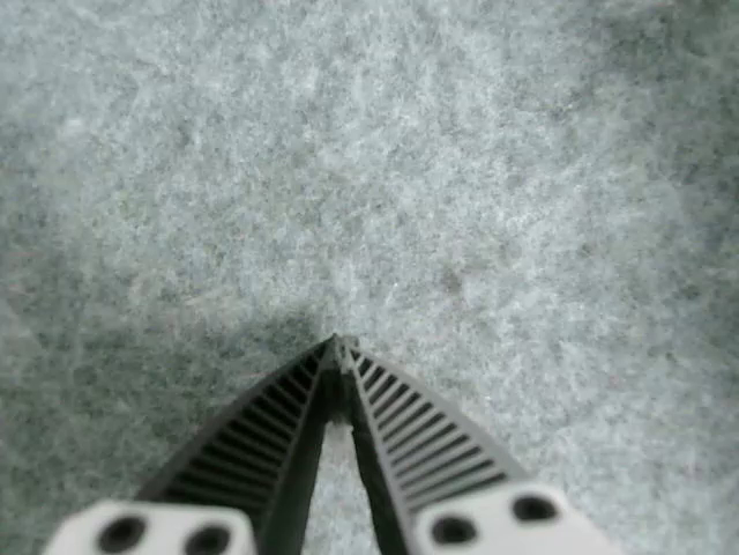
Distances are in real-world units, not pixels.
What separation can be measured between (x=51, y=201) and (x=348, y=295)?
87mm

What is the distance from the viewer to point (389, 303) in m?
0.142

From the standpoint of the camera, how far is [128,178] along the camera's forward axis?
0.479 ft

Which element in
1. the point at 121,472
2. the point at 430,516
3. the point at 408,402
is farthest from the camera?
the point at 121,472

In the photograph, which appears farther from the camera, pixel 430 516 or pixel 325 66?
pixel 325 66

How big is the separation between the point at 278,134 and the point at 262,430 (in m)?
0.085

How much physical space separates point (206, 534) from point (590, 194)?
0.124 m

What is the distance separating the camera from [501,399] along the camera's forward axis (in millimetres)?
139

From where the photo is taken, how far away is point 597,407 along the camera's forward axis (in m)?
0.138

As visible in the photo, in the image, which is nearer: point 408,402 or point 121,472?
point 408,402

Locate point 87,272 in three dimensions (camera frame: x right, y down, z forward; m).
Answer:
(-0.078, -0.002, 0.144)

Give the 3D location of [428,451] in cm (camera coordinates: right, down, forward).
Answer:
(1.0, 2.9, 8.9)

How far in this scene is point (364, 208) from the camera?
14.4 centimetres

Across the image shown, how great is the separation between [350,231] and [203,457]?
0.243ft

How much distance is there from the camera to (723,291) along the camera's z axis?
0.141 metres

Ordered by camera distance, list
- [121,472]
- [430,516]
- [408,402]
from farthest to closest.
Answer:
1. [121,472]
2. [408,402]
3. [430,516]

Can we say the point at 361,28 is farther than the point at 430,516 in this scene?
Yes

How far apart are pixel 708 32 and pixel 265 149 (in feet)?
0.426

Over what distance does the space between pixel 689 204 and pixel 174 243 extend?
0.142 metres

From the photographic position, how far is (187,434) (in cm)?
14.0

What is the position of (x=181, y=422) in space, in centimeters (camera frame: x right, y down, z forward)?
(-5.0, 3.9, 14.0)

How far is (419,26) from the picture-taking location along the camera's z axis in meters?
0.148

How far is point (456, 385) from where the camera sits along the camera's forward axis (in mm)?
140
